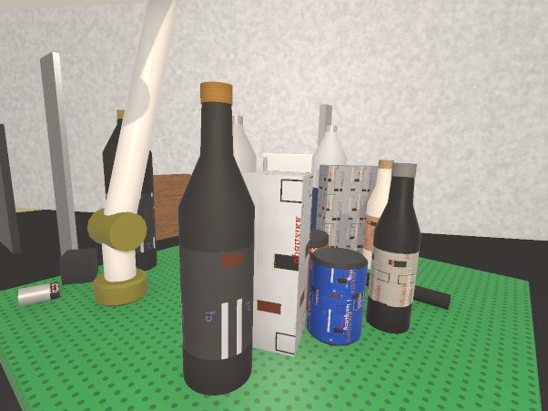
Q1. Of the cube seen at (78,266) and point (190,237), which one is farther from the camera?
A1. The cube seen at (78,266)

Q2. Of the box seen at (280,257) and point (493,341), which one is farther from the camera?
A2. Point (493,341)

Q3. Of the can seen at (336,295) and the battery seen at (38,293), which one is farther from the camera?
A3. The battery

